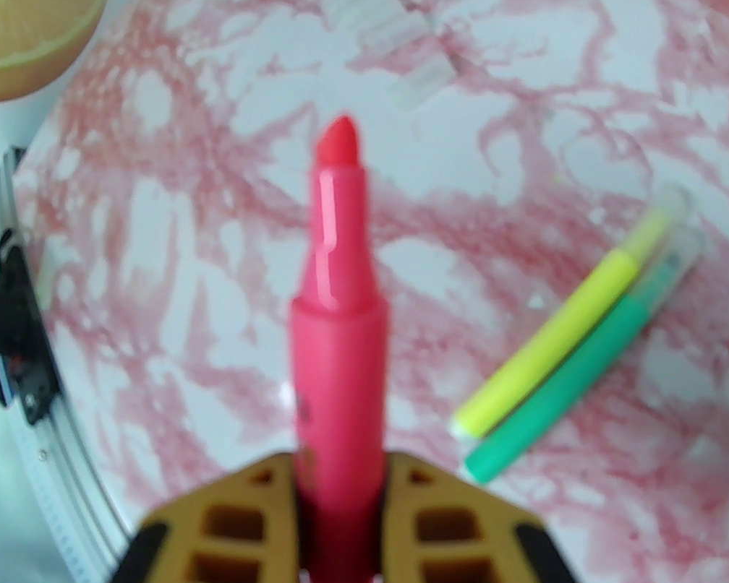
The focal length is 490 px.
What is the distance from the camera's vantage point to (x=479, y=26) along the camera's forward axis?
22.5cm

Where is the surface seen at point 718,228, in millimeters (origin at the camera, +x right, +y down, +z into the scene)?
(149, -22, 158)

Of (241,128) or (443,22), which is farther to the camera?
(241,128)

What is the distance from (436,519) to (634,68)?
0.704 ft

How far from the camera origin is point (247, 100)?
0.290m

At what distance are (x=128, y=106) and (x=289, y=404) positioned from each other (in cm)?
30.2

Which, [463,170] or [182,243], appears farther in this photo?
[182,243]

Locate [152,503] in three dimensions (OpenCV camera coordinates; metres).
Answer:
(-0.134, 0.141, 0.266)

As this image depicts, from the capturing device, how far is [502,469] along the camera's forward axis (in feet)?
0.570

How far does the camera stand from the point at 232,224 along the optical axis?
27.3 centimetres

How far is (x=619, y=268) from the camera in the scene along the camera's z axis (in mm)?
166

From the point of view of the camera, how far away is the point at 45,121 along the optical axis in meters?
0.458

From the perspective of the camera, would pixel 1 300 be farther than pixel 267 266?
Yes

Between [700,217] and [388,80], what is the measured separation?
0.175 metres

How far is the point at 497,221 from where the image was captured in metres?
0.205

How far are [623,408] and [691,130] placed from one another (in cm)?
12.4

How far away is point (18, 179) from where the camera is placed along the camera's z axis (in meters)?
0.465

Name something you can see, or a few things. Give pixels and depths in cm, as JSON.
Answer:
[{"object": "yellow pen", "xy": [563, 321], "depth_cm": 17.4}, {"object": "pink pen", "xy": [338, 321], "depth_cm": 6.9}, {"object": "green pen", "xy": [581, 364], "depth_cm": 16.8}]
